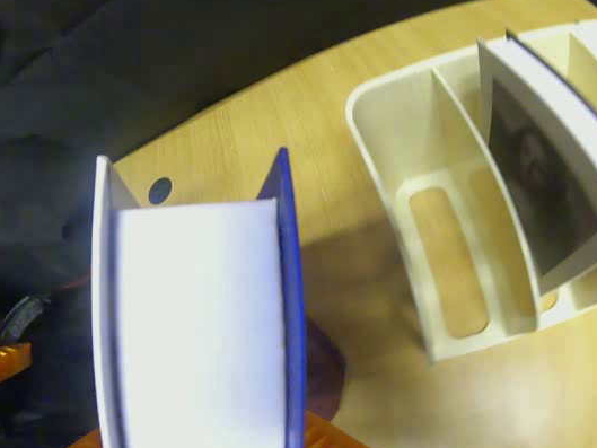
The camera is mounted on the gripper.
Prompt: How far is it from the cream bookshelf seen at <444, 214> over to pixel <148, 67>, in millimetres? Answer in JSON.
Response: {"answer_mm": 462}

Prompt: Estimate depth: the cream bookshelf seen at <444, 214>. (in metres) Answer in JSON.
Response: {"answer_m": 0.413}

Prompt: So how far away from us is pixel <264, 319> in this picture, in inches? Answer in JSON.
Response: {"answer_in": 3.1}

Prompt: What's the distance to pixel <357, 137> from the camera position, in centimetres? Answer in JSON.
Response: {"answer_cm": 28.9}

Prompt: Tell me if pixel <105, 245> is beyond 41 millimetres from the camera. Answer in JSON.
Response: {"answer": true}

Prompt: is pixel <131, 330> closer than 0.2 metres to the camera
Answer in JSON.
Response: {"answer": true}

